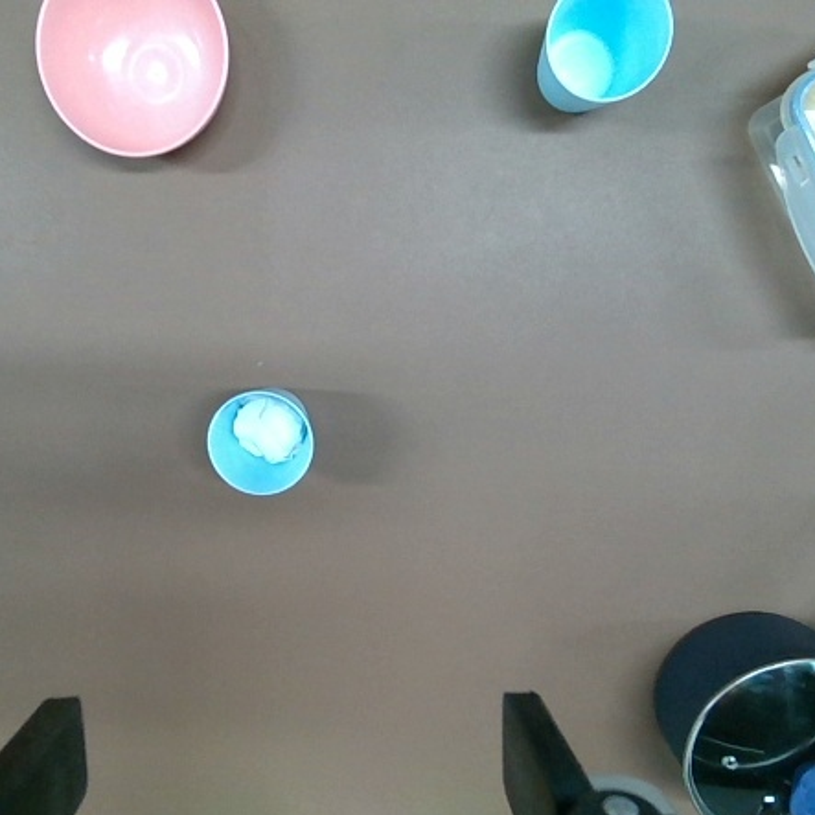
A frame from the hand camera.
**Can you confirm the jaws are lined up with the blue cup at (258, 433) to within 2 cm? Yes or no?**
No.

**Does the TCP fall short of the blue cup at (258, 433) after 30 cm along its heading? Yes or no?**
Yes.

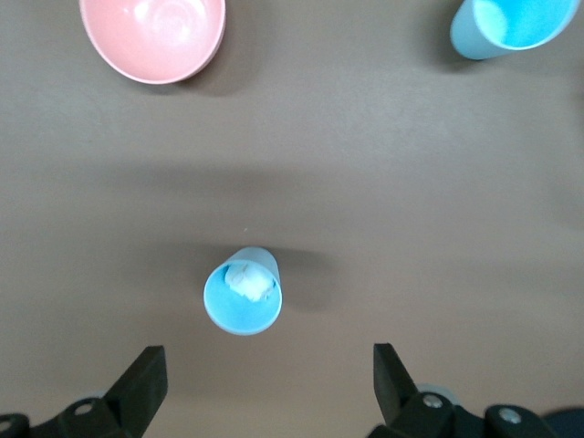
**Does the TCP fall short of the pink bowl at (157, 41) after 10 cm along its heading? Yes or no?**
Yes.

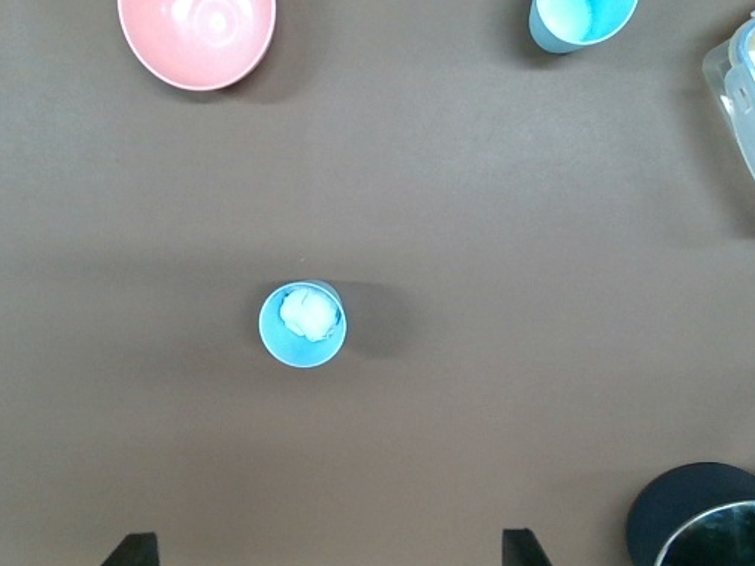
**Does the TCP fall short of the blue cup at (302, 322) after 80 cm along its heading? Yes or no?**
No.

